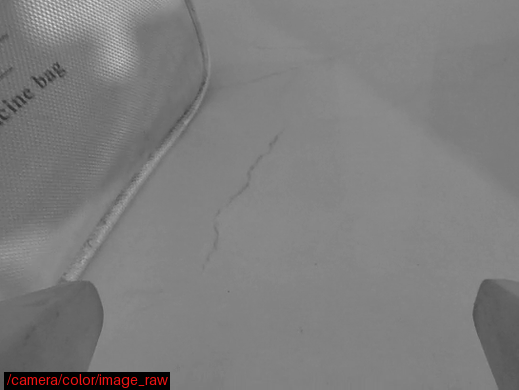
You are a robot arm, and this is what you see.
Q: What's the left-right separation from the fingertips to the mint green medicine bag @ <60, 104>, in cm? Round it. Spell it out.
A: Left by ten centimetres.
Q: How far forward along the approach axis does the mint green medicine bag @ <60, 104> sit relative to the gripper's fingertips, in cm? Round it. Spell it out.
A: Ten centimetres.
